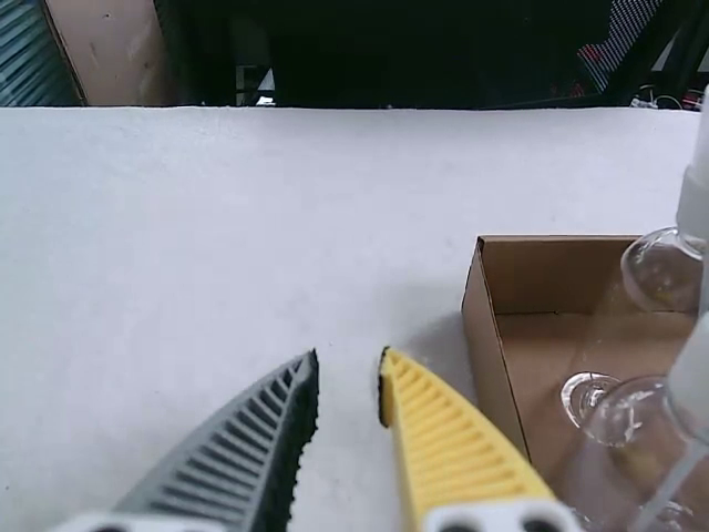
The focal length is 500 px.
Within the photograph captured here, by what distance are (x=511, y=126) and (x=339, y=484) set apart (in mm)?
324

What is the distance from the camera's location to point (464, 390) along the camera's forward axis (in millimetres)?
239

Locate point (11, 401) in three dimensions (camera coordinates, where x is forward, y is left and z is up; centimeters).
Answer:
(23.0, 15.9, -6.2)

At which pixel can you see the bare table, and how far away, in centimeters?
(222, 222), 32.8 centimeters

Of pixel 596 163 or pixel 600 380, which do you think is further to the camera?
pixel 596 163

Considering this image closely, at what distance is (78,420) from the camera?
0.224 metres

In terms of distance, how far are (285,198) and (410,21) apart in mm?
302

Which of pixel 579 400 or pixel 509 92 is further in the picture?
pixel 509 92

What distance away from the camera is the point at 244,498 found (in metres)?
0.085

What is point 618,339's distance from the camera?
258 mm

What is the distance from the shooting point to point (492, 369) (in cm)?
20.8

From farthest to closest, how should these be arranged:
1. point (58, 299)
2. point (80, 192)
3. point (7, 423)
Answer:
point (80, 192), point (58, 299), point (7, 423)

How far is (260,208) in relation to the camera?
0.339 metres

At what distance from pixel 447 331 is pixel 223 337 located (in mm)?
117

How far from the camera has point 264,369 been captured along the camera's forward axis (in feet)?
0.805

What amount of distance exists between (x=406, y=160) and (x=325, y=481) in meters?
0.250

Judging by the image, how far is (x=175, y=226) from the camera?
0.324m

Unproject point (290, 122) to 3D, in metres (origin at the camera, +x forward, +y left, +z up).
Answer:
(0.424, 0.056, 0.123)
